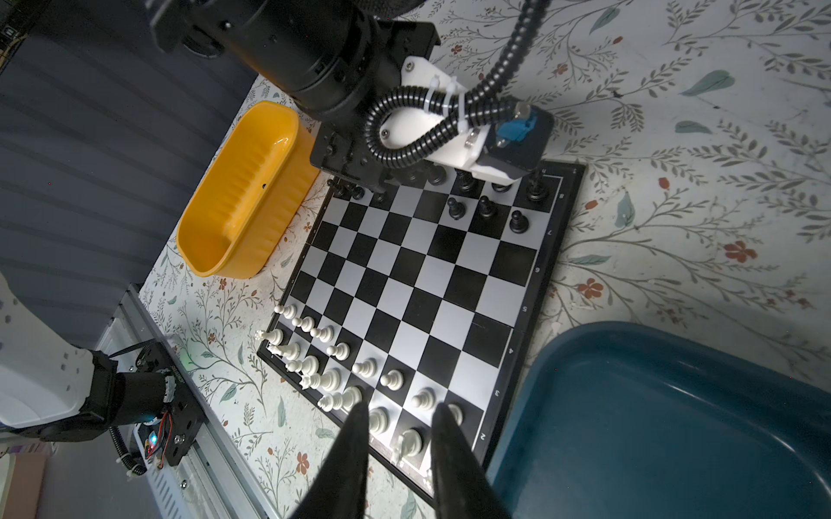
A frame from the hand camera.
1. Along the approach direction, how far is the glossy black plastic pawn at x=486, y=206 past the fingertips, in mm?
184 millimeters
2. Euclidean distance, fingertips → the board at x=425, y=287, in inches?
7.4 inches
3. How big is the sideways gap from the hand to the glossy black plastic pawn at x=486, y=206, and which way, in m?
right: 0.078 meters
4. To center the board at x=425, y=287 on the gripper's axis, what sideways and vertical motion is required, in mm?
right: 26 millimeters, then down: 65 millimeters
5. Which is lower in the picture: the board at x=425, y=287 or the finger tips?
the finger tips
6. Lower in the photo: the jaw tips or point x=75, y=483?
point x=75, y=483
